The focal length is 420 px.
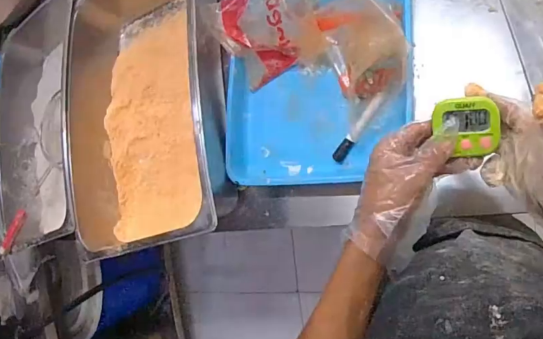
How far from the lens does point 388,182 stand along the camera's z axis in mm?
377

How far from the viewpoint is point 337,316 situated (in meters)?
0.396

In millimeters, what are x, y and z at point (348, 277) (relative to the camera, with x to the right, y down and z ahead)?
(73, 105, 391)

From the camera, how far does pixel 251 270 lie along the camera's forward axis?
1.713 meters

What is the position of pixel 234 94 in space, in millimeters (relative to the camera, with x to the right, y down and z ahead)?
(-67, -127, 702)

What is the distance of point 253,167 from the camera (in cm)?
69.7

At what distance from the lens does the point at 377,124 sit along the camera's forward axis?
2.026 feet

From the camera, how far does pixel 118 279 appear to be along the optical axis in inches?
50.45

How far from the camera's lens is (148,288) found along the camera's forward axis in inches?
56.10

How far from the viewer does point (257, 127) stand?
70.9 centimetres

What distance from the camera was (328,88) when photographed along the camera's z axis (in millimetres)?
671

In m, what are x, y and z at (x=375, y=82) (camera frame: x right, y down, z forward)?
(0.162, -0.142, 0.646)
